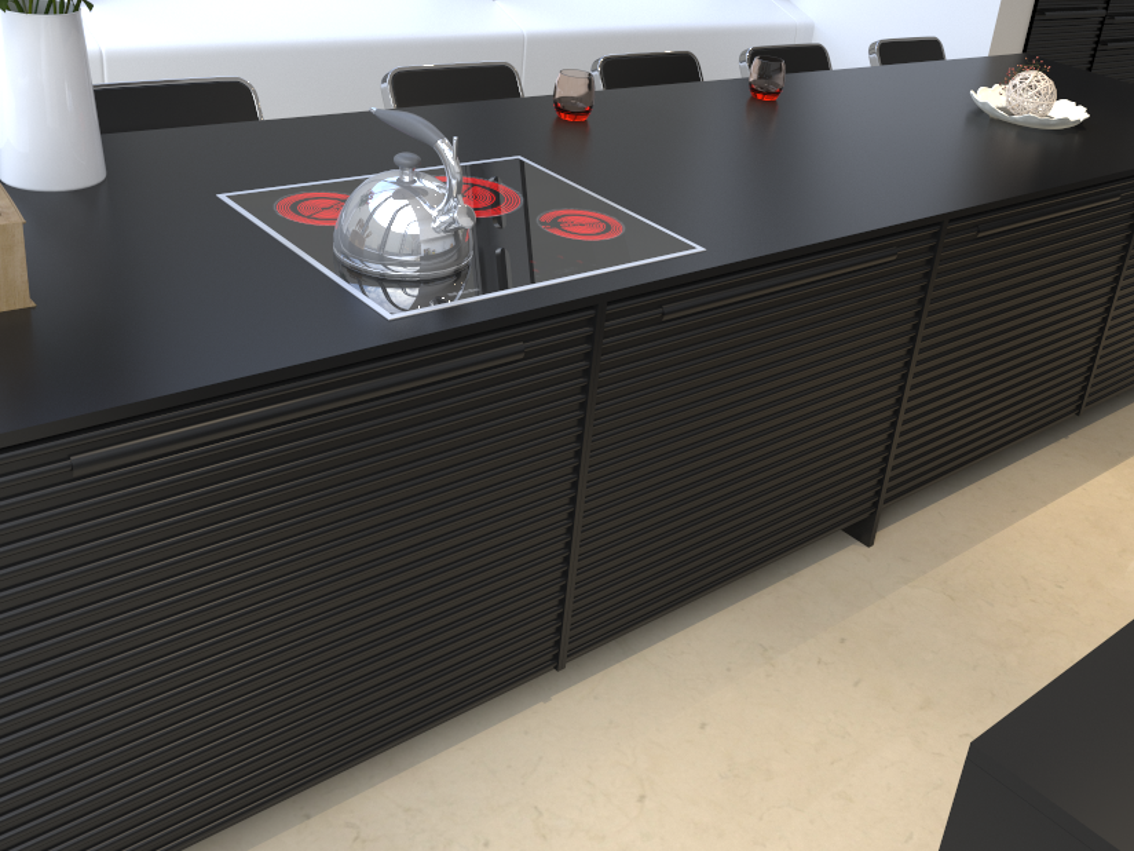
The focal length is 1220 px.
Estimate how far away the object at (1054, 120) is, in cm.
351.4
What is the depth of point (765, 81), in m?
3.228
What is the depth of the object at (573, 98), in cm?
283.4
